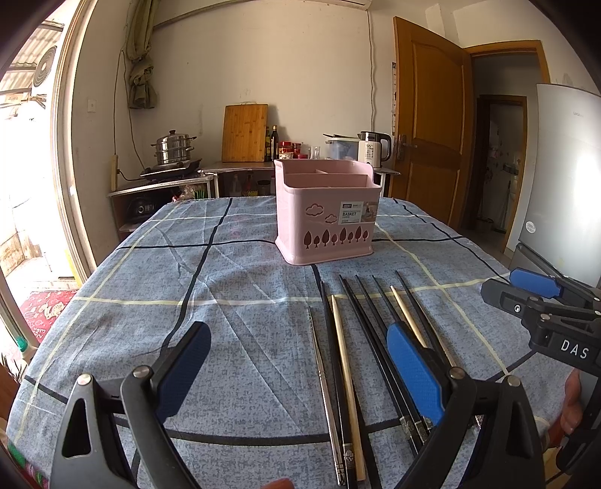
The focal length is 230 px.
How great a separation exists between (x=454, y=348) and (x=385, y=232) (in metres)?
0.292

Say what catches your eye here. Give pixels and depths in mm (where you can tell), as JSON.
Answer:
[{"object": "counter", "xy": [240, 286], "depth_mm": 274}, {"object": "grey refrigerator", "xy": [567, 181]}]

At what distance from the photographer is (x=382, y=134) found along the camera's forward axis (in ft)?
3.816

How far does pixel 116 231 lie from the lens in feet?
3.773

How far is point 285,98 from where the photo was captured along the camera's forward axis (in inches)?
53.61

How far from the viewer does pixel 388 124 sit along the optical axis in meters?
1.521

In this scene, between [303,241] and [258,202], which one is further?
[258,202]

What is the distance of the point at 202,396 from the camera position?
0.475ft

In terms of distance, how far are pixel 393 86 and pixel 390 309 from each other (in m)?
1.941

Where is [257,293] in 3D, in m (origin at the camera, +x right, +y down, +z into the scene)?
(-0.046, 0.041, 0.264)

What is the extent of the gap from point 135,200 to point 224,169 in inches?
26.63

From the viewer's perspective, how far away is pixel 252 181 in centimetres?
151.9

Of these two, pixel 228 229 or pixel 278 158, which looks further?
pixel 278 158

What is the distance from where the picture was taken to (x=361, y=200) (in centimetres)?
31.2

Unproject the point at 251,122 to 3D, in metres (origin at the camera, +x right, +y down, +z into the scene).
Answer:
(-0.312, -0.941, 1.374)

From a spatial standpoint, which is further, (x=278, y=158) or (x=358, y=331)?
(x=278, y=158)

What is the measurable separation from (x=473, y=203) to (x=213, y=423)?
3529mm

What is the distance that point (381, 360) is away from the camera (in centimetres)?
18.2
